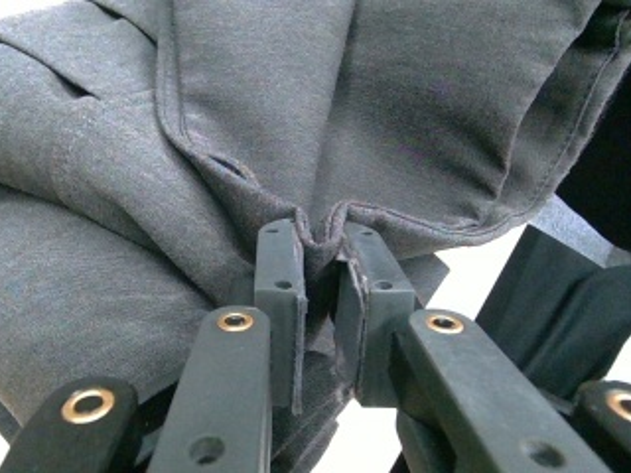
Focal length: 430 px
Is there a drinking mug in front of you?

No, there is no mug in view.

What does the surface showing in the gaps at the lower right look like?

A plain, bright white surface.

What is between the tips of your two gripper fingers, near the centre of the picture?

It is a fold of grey cloth with a stitched edge.

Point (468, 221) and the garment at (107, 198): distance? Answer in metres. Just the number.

0.124

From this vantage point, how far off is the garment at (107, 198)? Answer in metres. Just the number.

0.120

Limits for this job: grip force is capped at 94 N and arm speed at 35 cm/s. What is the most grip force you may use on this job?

The grip force is capped at 94 N.

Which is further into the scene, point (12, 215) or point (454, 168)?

point (454, 168)

